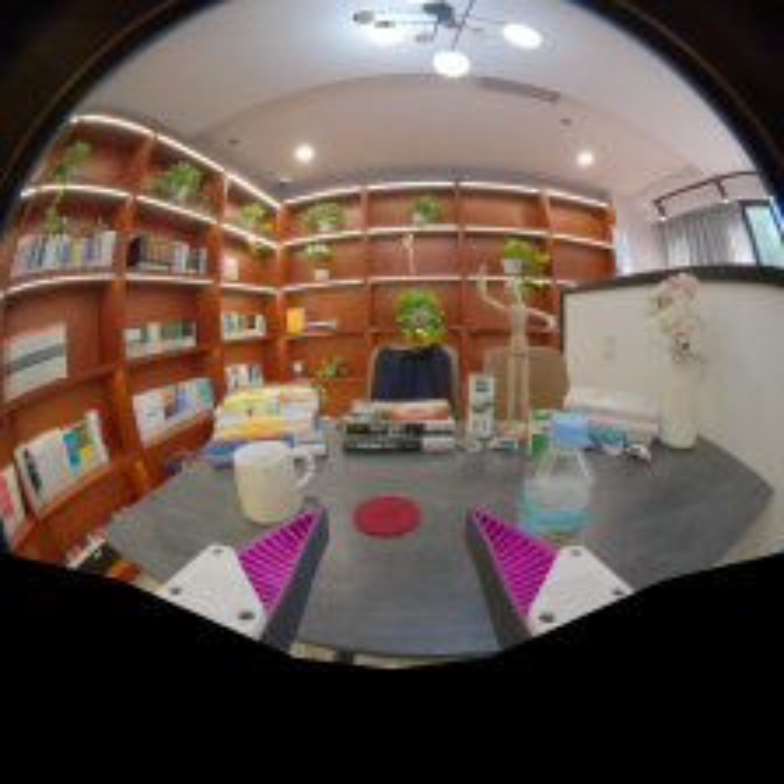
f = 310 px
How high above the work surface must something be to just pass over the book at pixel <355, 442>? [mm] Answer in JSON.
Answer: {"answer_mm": 25}
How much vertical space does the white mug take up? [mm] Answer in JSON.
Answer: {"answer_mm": 86}
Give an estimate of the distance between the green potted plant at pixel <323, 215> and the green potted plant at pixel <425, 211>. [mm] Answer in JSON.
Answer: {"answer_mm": 849}
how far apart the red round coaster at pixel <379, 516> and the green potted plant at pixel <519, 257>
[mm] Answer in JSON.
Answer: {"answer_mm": 2373}
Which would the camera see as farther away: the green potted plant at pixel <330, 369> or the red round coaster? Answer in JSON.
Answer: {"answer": "green potted plant"}
